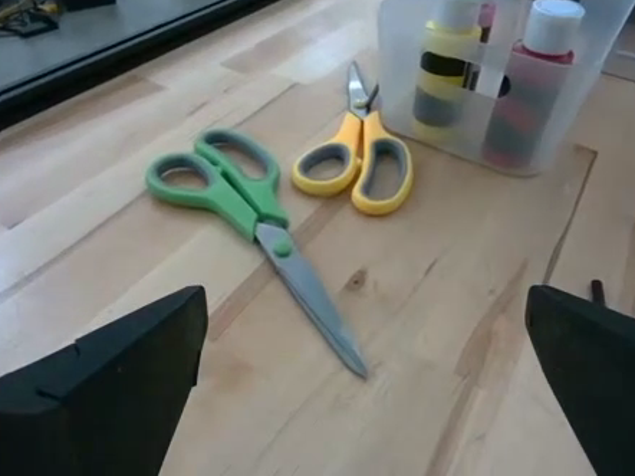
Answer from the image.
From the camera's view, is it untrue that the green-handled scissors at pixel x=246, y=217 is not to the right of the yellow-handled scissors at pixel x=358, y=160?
No
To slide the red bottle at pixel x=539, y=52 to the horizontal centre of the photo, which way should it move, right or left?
Left
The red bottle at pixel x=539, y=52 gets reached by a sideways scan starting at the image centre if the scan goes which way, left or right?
Right
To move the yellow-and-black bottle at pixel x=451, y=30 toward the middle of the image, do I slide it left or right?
Left
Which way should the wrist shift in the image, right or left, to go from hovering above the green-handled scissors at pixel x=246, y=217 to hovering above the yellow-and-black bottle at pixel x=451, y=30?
Right
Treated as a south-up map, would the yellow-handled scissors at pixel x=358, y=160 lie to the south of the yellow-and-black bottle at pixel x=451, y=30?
No
